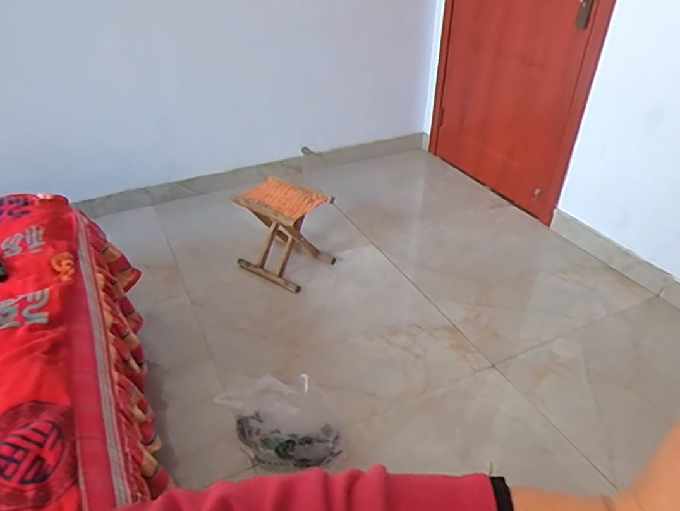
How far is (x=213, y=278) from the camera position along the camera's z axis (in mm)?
1753

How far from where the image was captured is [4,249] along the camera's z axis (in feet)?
3.67

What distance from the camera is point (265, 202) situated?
1.67 metres

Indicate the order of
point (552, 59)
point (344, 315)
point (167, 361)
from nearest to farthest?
1. point (167, 361)
2. point (344, 315)
3. point (552, 59)

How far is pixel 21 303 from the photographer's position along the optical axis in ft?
3.20

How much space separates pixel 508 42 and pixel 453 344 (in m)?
1.29

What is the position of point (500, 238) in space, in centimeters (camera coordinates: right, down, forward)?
(68.4, -7.1, 211.0)

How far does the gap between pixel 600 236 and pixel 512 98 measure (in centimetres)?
66.4

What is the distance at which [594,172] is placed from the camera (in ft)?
6.11

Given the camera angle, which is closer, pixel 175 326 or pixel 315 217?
pixel 175 326

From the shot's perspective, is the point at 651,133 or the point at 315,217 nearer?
the point at 651,133

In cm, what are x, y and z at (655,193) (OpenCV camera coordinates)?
(111.2, -21.8, 175.2)

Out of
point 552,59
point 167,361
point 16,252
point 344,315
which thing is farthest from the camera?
point 552,59

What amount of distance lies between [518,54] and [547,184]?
1.763 feet

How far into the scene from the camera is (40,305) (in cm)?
98.1

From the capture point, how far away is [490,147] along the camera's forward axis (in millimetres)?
2210

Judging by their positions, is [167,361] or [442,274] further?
[442,274]

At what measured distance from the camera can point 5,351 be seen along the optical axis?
34.39 inches

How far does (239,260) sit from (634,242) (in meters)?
1.46

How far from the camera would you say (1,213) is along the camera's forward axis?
1.18 metres

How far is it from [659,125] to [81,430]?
187.3 centimetres

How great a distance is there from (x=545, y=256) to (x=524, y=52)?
32.05 inches

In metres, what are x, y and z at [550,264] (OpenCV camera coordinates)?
(0.839, 0.034, 1.975)
